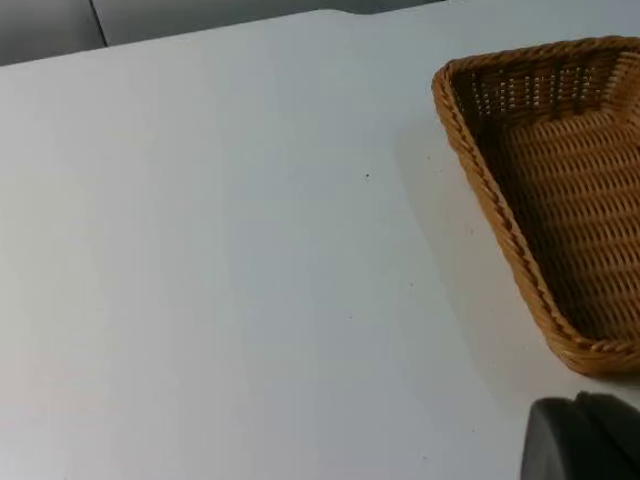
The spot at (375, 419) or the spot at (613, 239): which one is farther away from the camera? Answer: The spot at (613, 239).
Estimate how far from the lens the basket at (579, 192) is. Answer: ~53.6 centimetres.
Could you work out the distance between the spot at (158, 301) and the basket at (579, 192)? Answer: ~33.4 centimetres.
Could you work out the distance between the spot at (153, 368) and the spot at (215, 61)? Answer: ~36.1 centimetres.
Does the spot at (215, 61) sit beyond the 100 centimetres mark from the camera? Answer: No.
